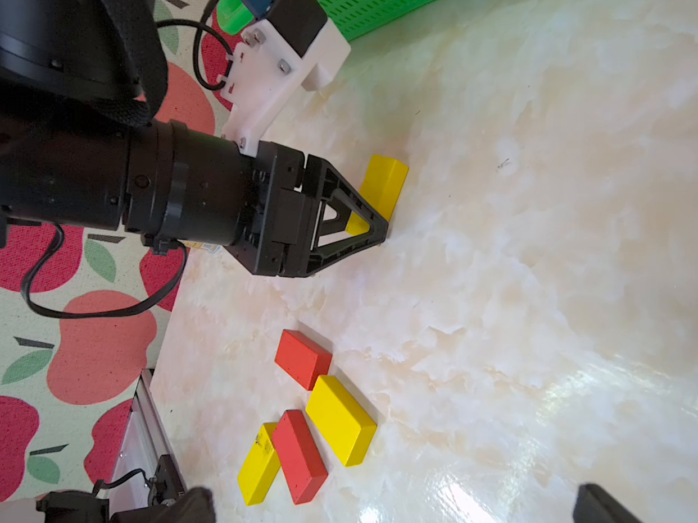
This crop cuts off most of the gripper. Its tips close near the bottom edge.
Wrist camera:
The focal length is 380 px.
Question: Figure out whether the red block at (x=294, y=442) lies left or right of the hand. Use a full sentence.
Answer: Relative to the end effector, the red block at (x=294, y=442) falls on the left.

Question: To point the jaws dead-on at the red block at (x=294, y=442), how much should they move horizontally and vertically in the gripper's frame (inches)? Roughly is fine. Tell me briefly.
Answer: You'd move 3in to the left and 6in down.

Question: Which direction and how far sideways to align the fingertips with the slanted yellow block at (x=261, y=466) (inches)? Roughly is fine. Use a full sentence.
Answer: The lateral move that lines the hand up with the slanted yellow block at (x=261, y=466) is 4in to the left.

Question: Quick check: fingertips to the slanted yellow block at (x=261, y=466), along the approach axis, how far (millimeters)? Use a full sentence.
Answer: Depth-wise, along the approach, the slanted yellow block at (x=261, y=466) lies in front of the fingers by 170mm.

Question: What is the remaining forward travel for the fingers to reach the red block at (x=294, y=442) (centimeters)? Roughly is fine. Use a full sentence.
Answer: Along where the gripper points, the separation between its tips and the red block at (x=294, y=442) is 16cm.

